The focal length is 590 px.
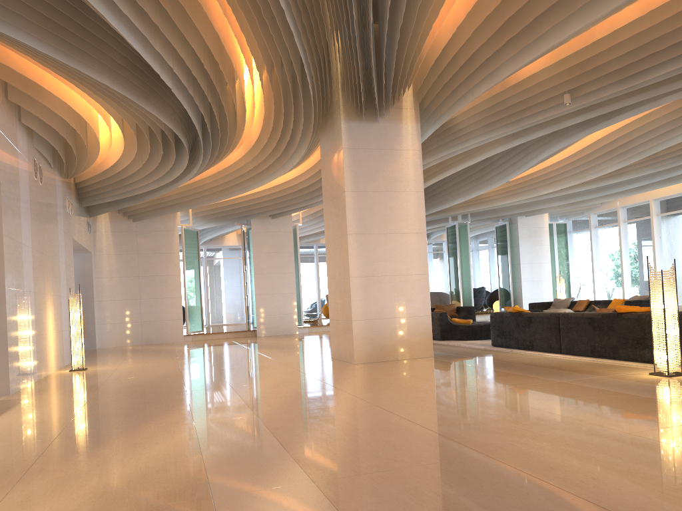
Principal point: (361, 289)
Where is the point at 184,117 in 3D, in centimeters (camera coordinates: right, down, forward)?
(-266, -259, 887)

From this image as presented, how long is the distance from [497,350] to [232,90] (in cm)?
555

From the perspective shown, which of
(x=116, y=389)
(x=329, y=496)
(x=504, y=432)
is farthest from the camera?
(x=116, y=389)

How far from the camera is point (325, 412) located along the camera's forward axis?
4.90 m

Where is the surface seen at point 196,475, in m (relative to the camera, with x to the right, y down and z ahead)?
(-0.90, 1.02, 3.24)

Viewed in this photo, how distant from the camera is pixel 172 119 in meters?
8.34

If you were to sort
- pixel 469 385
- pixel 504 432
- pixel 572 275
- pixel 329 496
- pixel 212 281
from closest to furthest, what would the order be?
pixel 329 496 → pixel 504 432 → pixel 469 385 → pixel 572 275 → pixel 212 281

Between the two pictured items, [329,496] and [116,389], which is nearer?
[329,496]

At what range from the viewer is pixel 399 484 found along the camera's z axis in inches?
113

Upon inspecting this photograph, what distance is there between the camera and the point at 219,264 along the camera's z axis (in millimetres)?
24818

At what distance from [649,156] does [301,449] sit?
494 inches

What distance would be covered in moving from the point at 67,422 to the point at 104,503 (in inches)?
101

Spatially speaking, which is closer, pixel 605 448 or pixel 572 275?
pixel 605 448

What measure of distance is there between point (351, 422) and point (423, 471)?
54.8 inches

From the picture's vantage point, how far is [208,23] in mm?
6631

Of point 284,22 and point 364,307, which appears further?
point 364,307

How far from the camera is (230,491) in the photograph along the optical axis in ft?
9.60

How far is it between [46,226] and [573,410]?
29.4 feet

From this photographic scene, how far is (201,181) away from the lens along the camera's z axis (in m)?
13.9

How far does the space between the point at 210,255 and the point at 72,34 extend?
19.1 meters

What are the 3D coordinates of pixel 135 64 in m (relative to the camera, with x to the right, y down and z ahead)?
(-2.69, -2.68, 7.03)

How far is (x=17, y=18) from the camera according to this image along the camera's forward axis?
5393 mm

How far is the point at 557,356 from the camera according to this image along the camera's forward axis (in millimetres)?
7976
